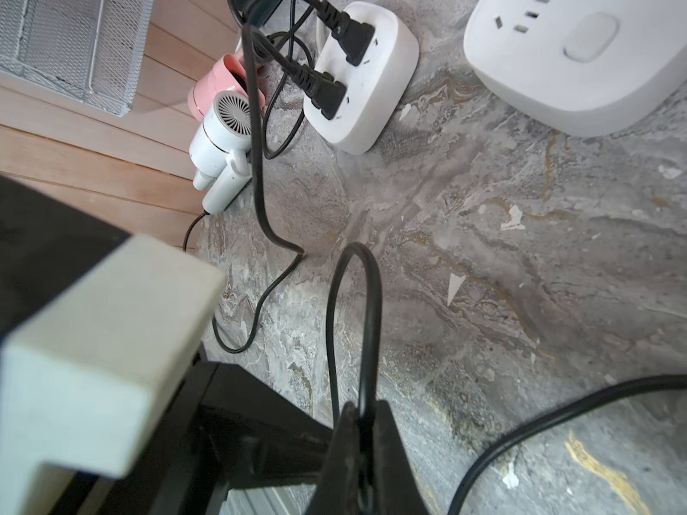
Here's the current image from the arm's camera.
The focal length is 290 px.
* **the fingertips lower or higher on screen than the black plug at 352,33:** lower
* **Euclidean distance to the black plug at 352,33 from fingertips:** 0.233 meters
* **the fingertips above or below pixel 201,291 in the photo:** below
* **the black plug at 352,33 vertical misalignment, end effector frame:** up by 0.129 meters
